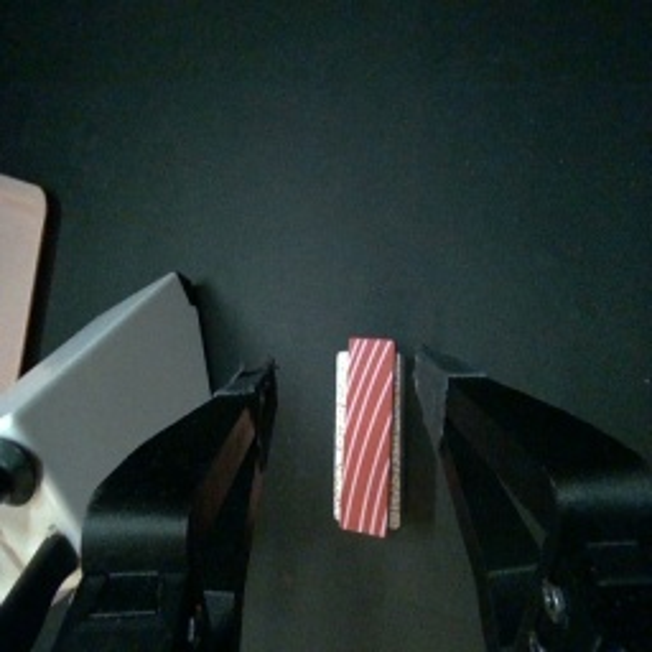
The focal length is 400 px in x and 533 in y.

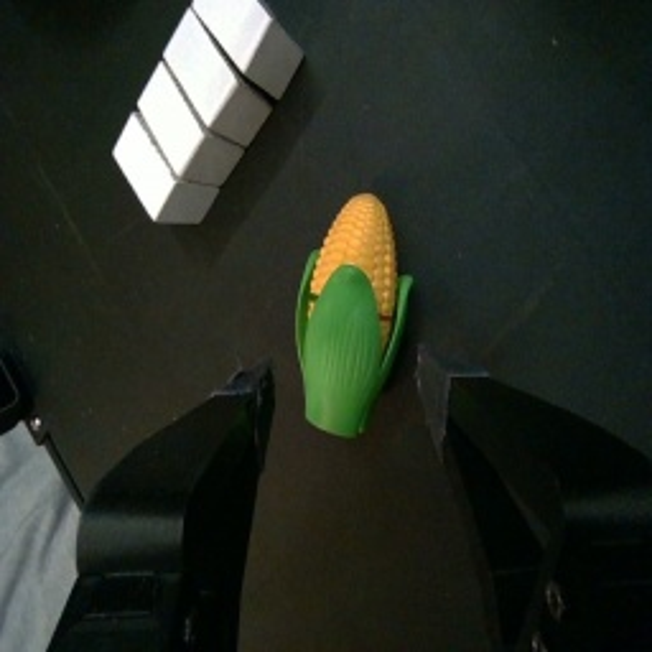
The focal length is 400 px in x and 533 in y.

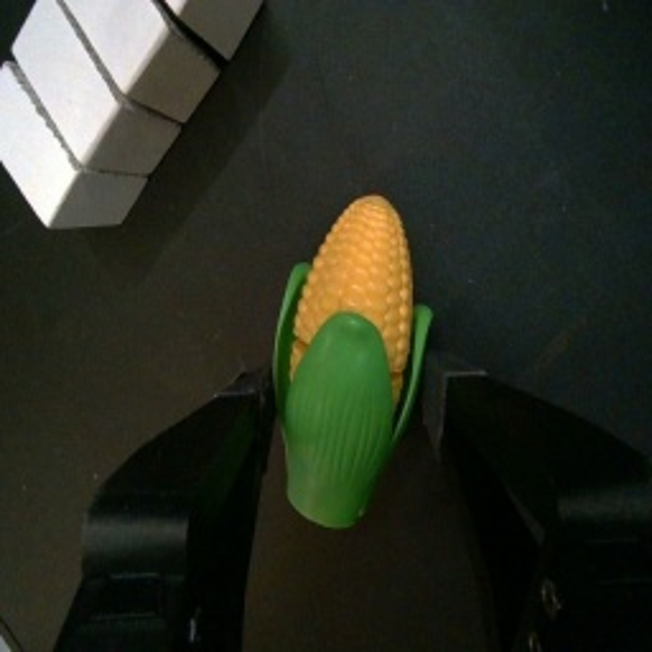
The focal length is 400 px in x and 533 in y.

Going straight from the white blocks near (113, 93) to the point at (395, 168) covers 9.3 cm.
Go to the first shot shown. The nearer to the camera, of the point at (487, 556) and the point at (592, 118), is the point at (487, 556).
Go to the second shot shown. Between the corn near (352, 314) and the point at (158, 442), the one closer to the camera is the point at (158, 442).
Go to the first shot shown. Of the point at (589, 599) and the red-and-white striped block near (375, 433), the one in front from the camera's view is the point at (589, 599).
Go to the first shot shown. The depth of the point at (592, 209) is 19.3 cm.
